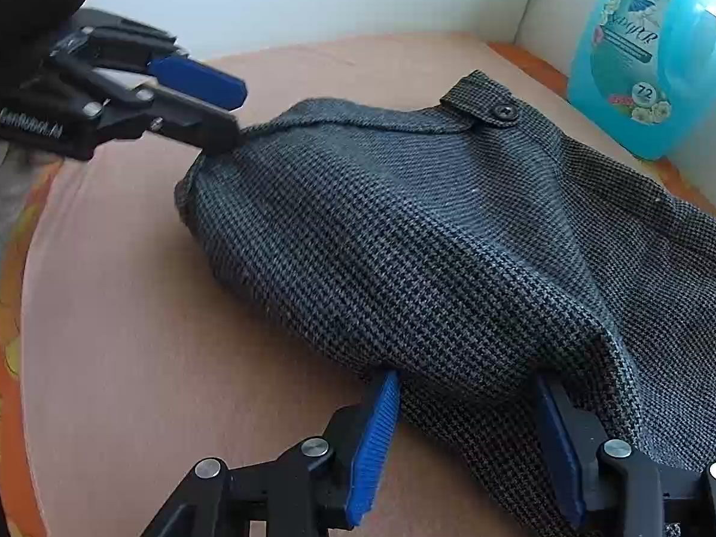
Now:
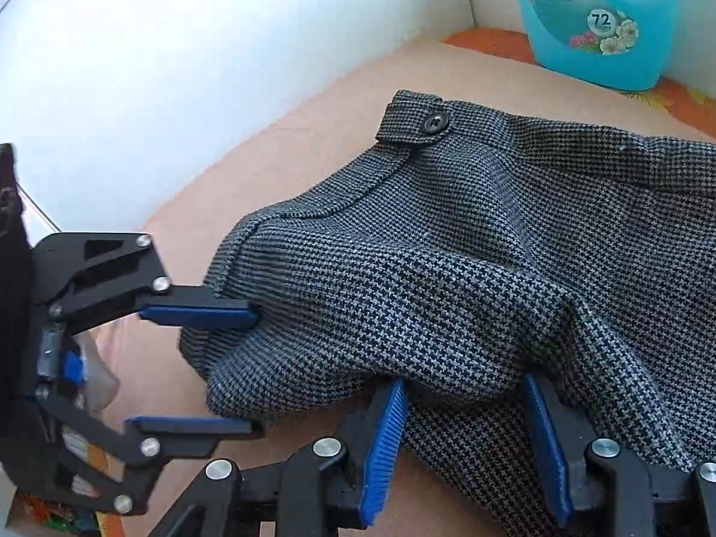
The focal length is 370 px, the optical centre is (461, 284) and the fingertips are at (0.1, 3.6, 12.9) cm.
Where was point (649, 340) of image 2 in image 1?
[652, 346]
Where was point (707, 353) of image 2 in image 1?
[685, 367]
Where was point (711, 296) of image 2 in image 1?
[699, 326]
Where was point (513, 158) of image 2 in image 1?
[561, 171]
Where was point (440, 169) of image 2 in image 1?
[499, 152]
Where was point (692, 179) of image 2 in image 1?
[701, 242]
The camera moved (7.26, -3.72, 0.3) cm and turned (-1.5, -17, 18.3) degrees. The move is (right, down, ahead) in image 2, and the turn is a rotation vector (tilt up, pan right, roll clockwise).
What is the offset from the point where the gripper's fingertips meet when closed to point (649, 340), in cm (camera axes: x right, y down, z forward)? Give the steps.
In image 1: (652, 346)
Lens distortion: too large to triangulate
Estimated depth ≈ 12.4 cm
Right of the camera ≈ 7.0 cm
Down from the camera ≈ 2.1 cm
From the fingertips = (right, down, depth) - fingertips = (7.0, 2.1, 12.4) - (0.1, 3.6, 12.9) = (6.9, -1.5, -0.5) cm
If I closed now, would that point be between the fingertips? no
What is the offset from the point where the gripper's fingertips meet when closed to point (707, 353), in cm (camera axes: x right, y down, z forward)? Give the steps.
In image 1: (685, 367)
Lens distortion: too large to triangulate
Estimated depth ≈ 11.5 cm
Right of the camera ≈ 9.3 cm
Down from the camera ≈ 2.6 cm
From the fingertips = (right, down, depth) - fingertips = (9.3, 2.6, 11.5) - (0.1, 3.6, 12.9) = (9.2, -1.0, -1.4) cm
If I closed now, would that point be between the fingertips? no
